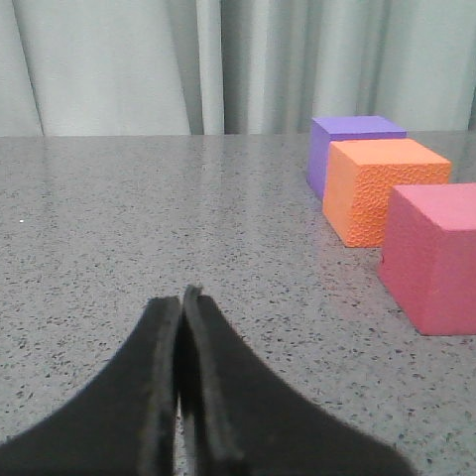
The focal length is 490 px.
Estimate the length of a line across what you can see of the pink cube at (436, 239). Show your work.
Physical size ≈ 8.1 cm
Edge pixels: (436, 184), (436, 334)
Size in the image = 334 - 184 = 150 px
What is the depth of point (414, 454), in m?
0.182
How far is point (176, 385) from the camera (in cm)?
9.9
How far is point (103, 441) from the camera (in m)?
0.061
